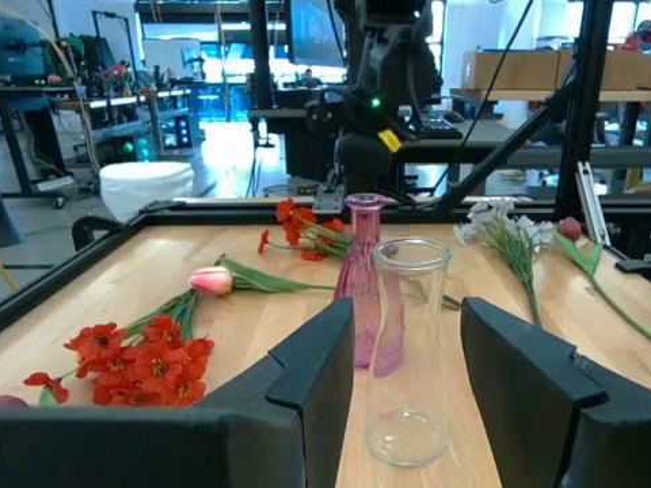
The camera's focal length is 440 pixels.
Prompt: What's the distance between the surface at (x=68, y=201) and the surface at (x=67, y=217)? Tell me briefly.
Response: The distance is about 539 mm.

Prompt: What's the distance between the surface at (x=558, y=350) and the surface at (x=403, y=88)? Tell me briefly.
Response: The distance is about 424 mm.

Prompt: What's the distance between the surface at (x=172, y=332) and the surface at (x=628, y=372)? Tell me briefly.
Response: The distance is about 393 mm.

Prompt: Depth to the surface at (x=67, y=217), please. Tell me briefly.
Response: Roughly 3824 mm from the viewpoint.

Prompt: In terms of depth, which comes first from the camera: the surface at (x=558, y=350) or the surface at (x=403, y=88)? Tell me briefly.
Response: The nearer one is the surface at (x=558, y=350).

